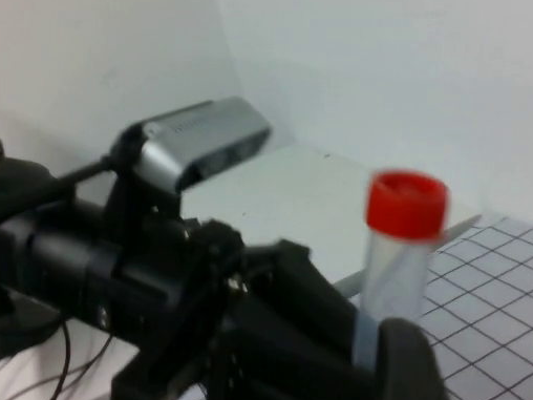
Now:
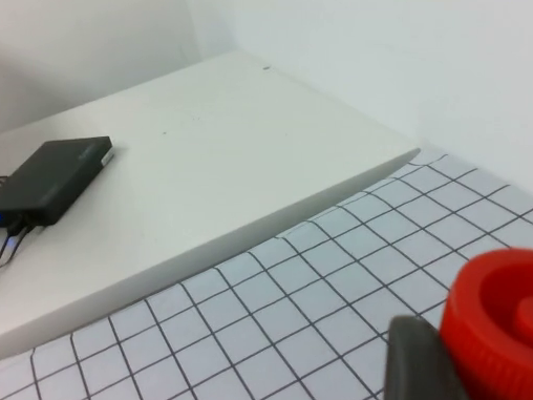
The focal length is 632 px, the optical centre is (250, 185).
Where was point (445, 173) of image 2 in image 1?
[502, 231]
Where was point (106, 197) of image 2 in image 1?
hidden
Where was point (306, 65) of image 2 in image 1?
[365, 150]
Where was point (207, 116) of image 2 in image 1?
[278, 197]
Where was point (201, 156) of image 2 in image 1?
[280, 230]
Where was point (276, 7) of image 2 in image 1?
[335, 103]
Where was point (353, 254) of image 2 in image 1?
[430, 299]
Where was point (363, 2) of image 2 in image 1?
[417, 93]
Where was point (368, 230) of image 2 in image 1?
[441, 280]
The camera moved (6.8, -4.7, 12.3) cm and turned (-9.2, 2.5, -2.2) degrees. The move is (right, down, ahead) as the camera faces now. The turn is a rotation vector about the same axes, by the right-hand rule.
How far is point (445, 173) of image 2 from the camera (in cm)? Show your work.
Same point in image 1: (502, 231)
Lens distortion: small
Without the rotation = (502, 231) rotated by (9.2, -2.5, 2.2) degrees = (471, 138)
Parallax in y = 138 - 173 = -35 px
Pixels from centre = 138 - 185 = -47 px
Depth = (focal length * move down - pixels from centre * move ahead) / parallax = (632 * (-4.7) - (-47) * 12.3) / (-35) = (-2970.4 - (-578.1)) / (-35) = -2392.3 / (-35) = 68.4 cm
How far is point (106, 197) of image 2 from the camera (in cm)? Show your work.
Same point in image 1: hidden, so can't triangulate
Depth by eye ≈ 80.2 cm
